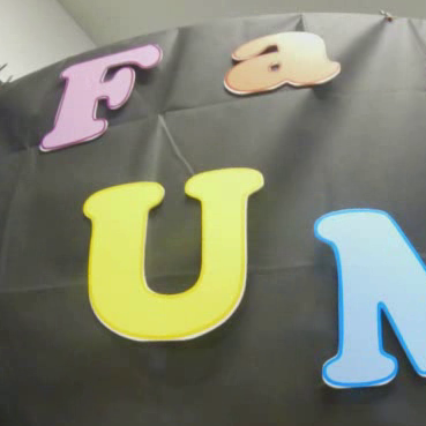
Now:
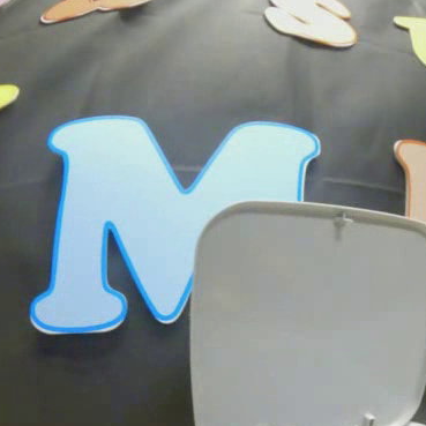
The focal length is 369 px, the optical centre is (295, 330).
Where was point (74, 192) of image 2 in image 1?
[349, 277]
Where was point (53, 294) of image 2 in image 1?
[341, 359]
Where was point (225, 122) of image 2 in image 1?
out of view
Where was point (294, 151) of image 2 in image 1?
out of view
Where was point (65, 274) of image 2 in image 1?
[349, 342]
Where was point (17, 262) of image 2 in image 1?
[307, 334]
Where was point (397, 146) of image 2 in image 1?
out of view
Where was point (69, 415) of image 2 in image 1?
out of view
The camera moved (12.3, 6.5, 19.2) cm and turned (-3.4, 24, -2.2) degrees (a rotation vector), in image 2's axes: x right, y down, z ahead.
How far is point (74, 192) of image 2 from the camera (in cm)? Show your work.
Same point in image 1: (349, 277)
Lens distortion: too large to triangulate
Depth: about 37.8 cm
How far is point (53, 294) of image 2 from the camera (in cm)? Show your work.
Same point in image 1: (341, 359)
Lens distortion: too large to triangulate
Depth: about 38.6 cm
